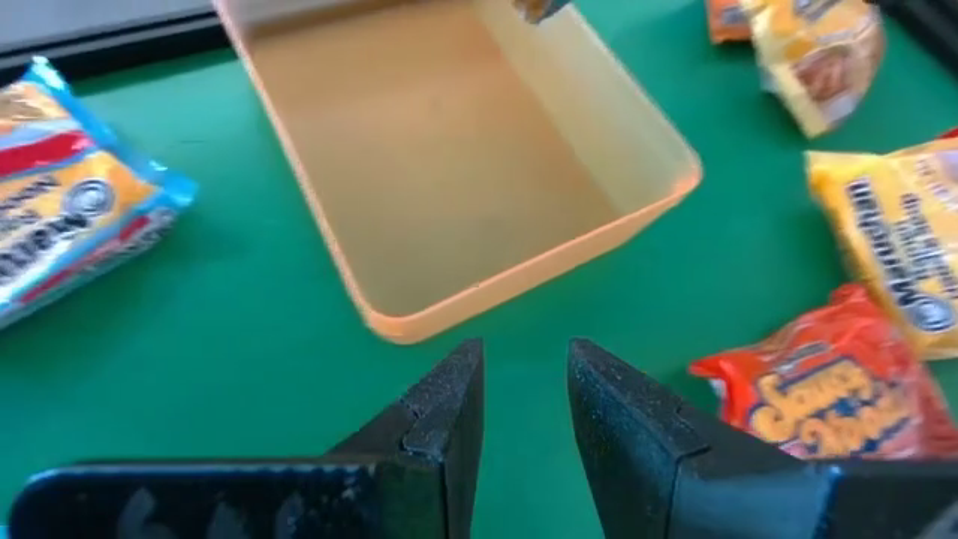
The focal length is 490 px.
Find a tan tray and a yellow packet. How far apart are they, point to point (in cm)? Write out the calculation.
Tan tray: pixel (490, 156), depth ≈ 31.0 cm
Yellow packet: pixel (816, 36), depth ≈ 32.9 cm
Offset in the image plane ≈ 24.1 cm
Depth offset = 32.9 - 31.0 = 1.9 cm
Distance = √(offset in the image plane² + depth offset²) = √(24.1² + 1.9²) = 24.2 cm
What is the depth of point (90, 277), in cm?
23.9
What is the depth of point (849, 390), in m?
0.234
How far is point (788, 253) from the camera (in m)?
0.314
